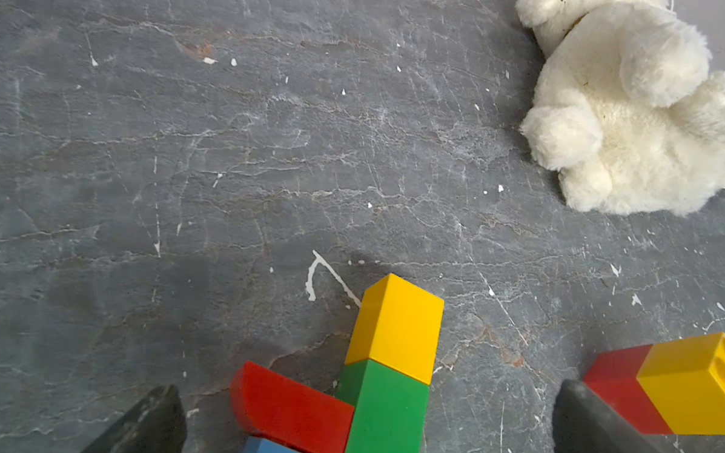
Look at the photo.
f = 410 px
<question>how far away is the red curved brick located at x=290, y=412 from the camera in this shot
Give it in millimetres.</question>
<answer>I'd say 162 millimetres.</answer>
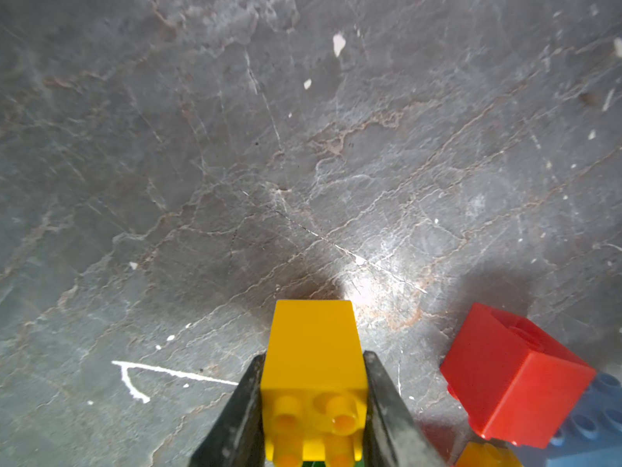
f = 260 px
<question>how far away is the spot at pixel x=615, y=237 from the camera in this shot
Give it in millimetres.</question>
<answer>I'd say 122 millimetres.</answer>
